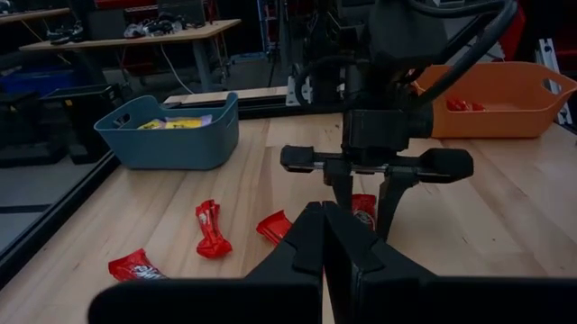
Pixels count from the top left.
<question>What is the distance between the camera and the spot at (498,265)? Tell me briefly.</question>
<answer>Close to 0.265 m.</answer>
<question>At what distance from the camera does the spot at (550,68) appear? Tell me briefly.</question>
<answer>Approximately 0.447 m.</answer>
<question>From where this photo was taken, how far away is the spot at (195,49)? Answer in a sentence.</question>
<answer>I'd estimate 2.536 m.</answer>
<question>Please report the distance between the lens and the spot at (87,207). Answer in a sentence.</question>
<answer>The depth is 0.399 m.</answer>
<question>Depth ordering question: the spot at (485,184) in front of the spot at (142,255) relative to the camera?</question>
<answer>no</answer>
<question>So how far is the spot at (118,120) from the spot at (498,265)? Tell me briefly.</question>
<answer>Best guess: 0.550 m.</answer>
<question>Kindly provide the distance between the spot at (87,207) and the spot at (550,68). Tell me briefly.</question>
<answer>0.716 m or so.</answer>
